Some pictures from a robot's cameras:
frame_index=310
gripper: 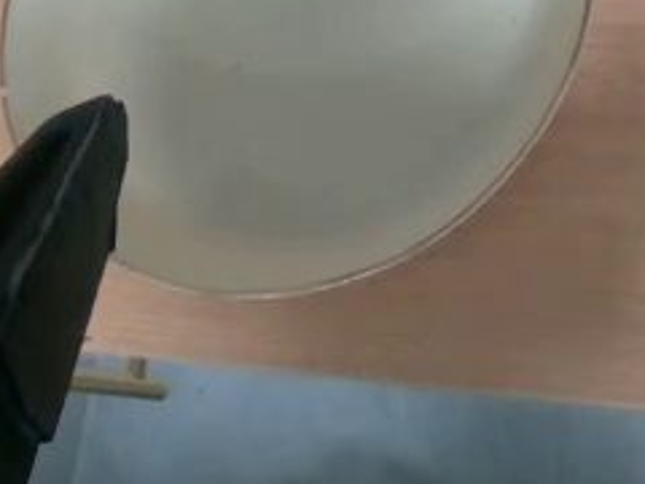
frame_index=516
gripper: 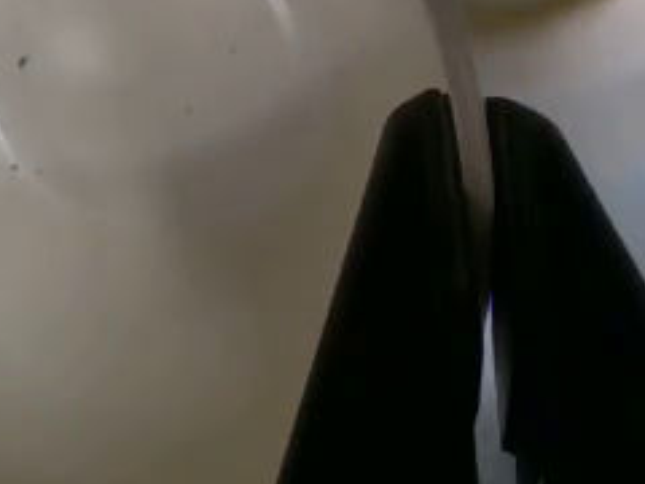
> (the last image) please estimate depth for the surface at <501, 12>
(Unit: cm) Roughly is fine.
Around 23 centimeters
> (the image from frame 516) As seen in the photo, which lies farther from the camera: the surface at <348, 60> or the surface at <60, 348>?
The surface at <60, 348>
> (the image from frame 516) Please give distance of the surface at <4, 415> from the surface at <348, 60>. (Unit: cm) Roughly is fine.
Around 9 centimeters
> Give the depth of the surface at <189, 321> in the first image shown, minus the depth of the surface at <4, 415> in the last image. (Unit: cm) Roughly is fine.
3 centimeters
